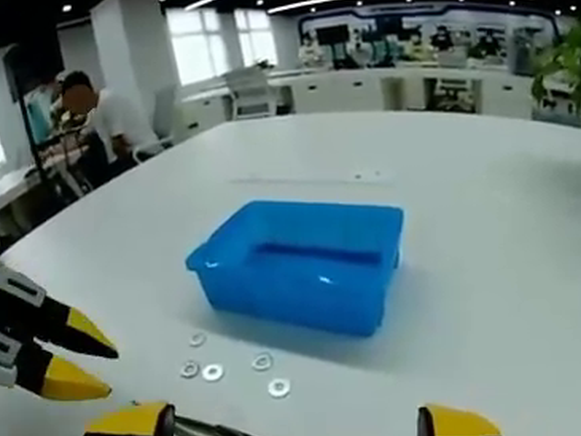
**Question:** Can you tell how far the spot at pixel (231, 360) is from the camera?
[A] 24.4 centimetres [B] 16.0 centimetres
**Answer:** [A] 24.4 centimetres

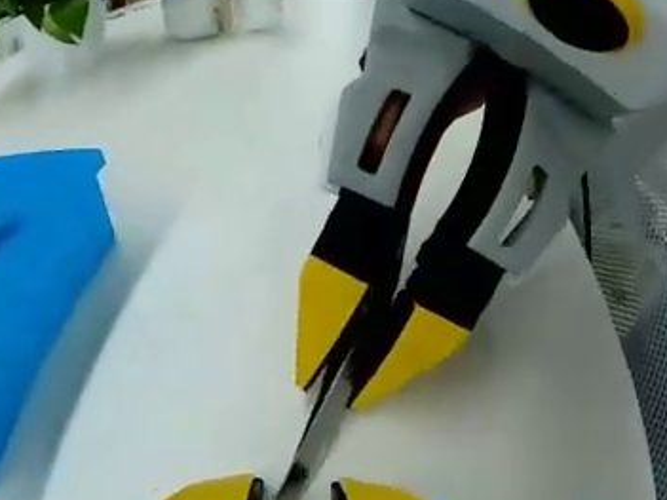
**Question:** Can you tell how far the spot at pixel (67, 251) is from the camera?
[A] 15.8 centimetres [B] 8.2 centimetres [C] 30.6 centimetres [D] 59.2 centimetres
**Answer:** [A] 15.8 centimetres

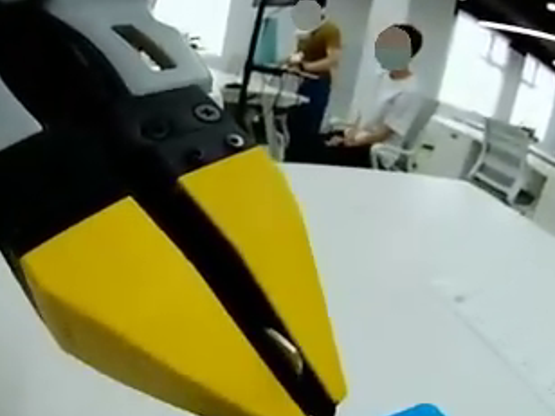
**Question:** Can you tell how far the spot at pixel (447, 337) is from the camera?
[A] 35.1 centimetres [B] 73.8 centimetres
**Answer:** [A] 35.1 centimetres

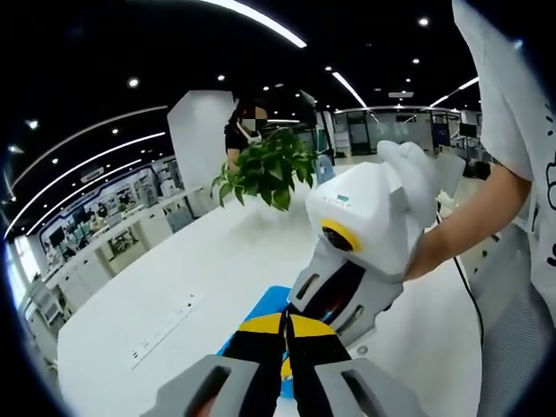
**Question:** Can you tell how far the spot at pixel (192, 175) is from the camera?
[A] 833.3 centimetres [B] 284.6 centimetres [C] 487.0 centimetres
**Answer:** [B] 284.6 centimetres

